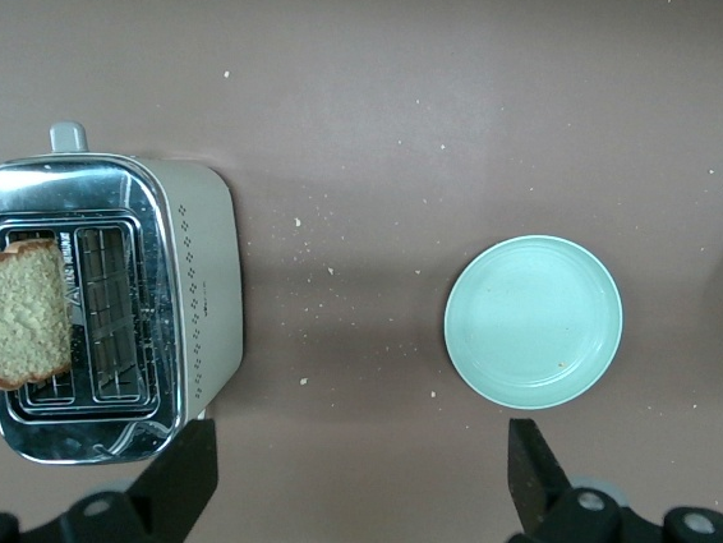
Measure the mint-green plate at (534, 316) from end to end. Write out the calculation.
Physical size ≈ 19.9 cm
Edges: (445, 321), (621, 321)
Apparent size = 621 - 445 = 176 px
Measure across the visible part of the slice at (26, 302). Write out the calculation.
Physical size ≈ 10.4 cm
Edges: (26, 240), (26, 381)
Apparent size = 381 - 240 = 141 px
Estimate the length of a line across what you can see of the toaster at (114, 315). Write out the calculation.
Physical size ≈ 24.4 cm
Edges: (105, 153), (123, 461)
Apparent size = √((123 - 105)² + (461 - 153)²) = 309 px
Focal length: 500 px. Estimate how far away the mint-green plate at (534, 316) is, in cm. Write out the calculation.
Depth = focal length · physical size / apparent size = 500 · 19.9 / 176 = 56.5 cm
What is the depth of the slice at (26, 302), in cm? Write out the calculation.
Depth = focal length · physical size / apparent size = 500 · 10.4 / 141 = 36.9 cm
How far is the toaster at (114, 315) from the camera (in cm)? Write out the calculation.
Depth = focal length · physical size / apparent size = 500 · 24.4 / 309 = 39.5 cm
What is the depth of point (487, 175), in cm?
55.0
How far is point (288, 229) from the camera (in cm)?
55.5
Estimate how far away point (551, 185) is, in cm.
55.2
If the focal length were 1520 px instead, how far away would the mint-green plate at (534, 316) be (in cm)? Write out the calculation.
Depth = focal length · physical size / apparent size = 1520 · 19.9 / 176 = 171.9 cm
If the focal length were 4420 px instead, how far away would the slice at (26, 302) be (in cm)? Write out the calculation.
Depth = focal length · physical size / apparent size = 4420 · 10.4 / 141 = 326.0 cm
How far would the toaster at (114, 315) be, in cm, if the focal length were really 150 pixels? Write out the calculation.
Depth = focal length · physical size / apparent size = 150 · 24.4 / 309 = 11.8 cm
